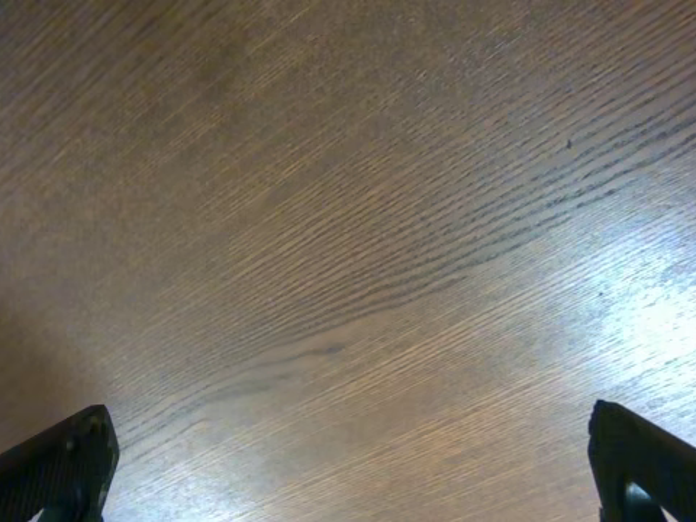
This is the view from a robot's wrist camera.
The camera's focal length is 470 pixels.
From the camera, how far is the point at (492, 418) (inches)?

Roughly 10.8 in from the viewpoint.

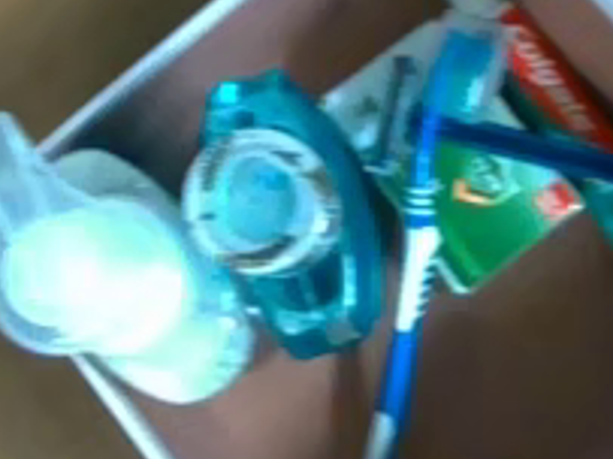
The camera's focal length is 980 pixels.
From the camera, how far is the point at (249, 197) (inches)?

Roughly 8.3 in from the viewpoint.

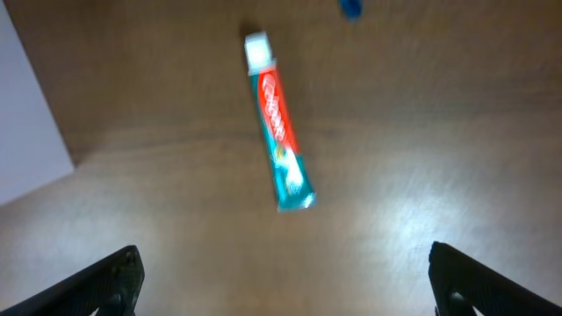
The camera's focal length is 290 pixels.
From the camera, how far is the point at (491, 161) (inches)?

Roughly 9.2 in from the viewpoint.

